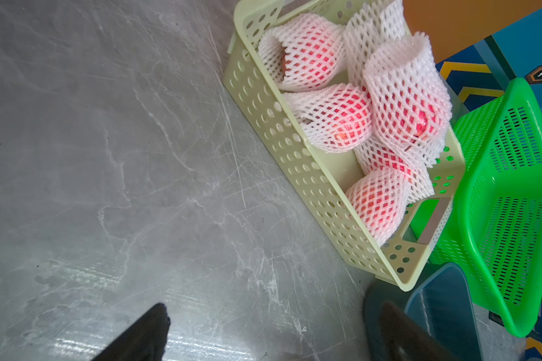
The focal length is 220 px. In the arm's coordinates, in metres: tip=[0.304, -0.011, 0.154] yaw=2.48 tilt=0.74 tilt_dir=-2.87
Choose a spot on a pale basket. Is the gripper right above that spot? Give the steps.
Pale basket: at (294, 161)
Going straight down, the gripper lands at: (209, 259)
Gap right in the picture ≈ 0.073 m
Gap up in the picture ≈ 0.091 m
Picture right, in the arm's axes = (cos(yaw), sin(yaw)) = (cos(2.48), sin(2.48)) = (-0.789, 0.614)
Picture up, in the arm's axes = (-sin(yaw), cos(yaw)) = (-0.614, -0.789)
Move = gap right * picture right + gap up * picture up = 0.073 * (-0.789, 0.614) + 0.091 * (-0.614, -0.789) = (-0.113, -0.027) m
New position = tip + move = (0.304, -0.011) + (-0.113, -0.027) = (0.191, -0.038) m
Length of the move = sqrt((-0.113)^2 + (-0.027)^2) = 0.116 m
Lined up (within 0.02 m)? 0.116 >= 0.02, so no
